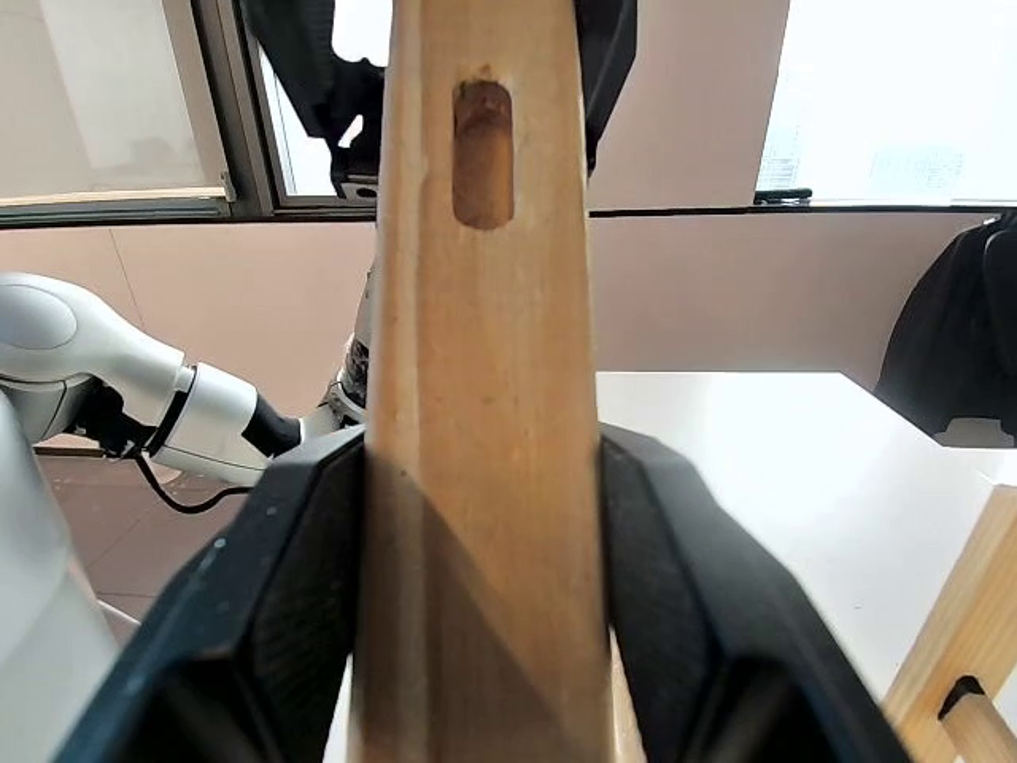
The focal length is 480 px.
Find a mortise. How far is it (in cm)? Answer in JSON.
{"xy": [485, 154], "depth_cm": 9.8}
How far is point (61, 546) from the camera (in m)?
0.246
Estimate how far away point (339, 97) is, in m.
0.131
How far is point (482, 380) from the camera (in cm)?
8.6
